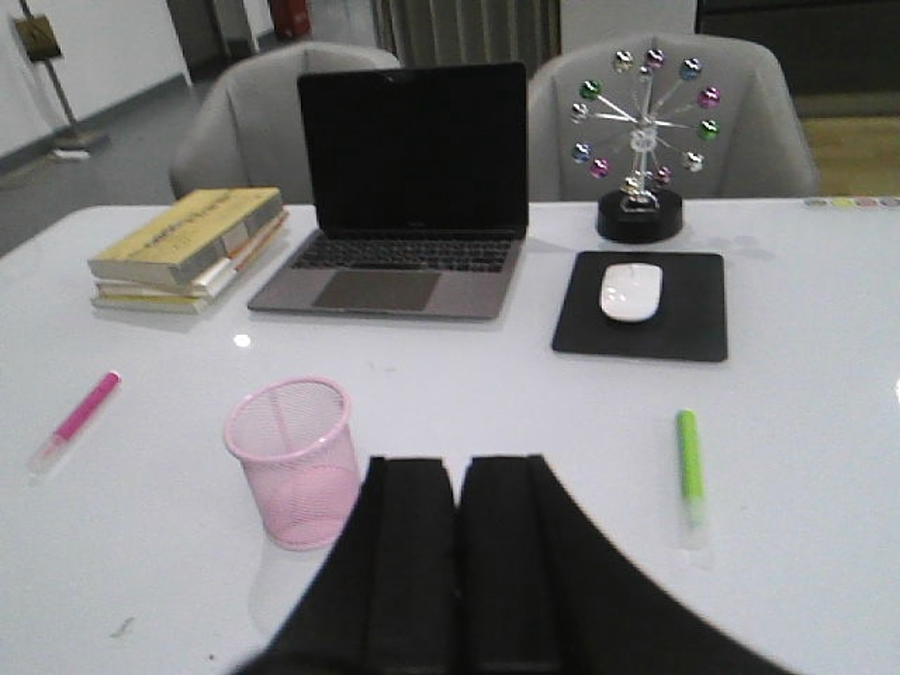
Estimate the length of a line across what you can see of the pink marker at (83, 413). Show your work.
Actual size: about 12.4 cm
Endpoints: (33, 472), (118, 374)
Size in the image = sqrt((118 - 33)^2 + (472 - 374)^2) = 130 px
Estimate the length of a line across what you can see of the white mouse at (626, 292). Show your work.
Actual size: about 5.8 cm
Endpoints: (601, 292), (660, 292)
Size in the image = 660 - 601 = 59 px
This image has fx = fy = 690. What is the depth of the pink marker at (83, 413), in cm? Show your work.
Distance from the camera = focal length * actual size / size in the image = 690 * 12.4 / 130 = 65.8 cm
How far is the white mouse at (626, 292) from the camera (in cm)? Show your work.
Distance from the camera = focal length * actual size / size in the image = 690 * 5.8 / 59 = 67.8 cm
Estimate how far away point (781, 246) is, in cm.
79.3
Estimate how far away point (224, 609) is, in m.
0.49
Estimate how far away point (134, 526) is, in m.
0.56
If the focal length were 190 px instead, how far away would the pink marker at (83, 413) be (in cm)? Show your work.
Distance from the camera = focal length * actual size / size in the image = 190 * 12.4 / 130 = 18.1 cm
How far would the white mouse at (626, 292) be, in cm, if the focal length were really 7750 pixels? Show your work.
Distance from the camera = focal length * actual size / size in the image = 7750 * 5.8 / 59 = 761.9 cm
